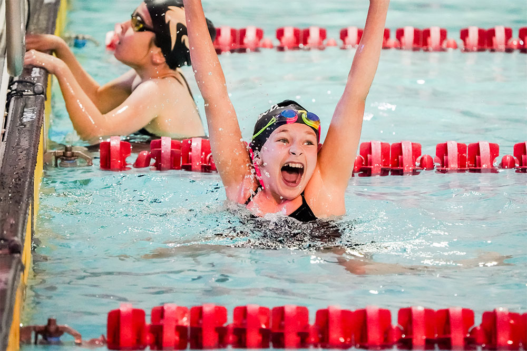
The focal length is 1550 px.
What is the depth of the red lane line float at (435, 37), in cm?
1480.5
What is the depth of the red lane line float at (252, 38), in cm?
1478.5
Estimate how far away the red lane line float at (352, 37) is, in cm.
1488.3
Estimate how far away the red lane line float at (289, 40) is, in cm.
1494.5
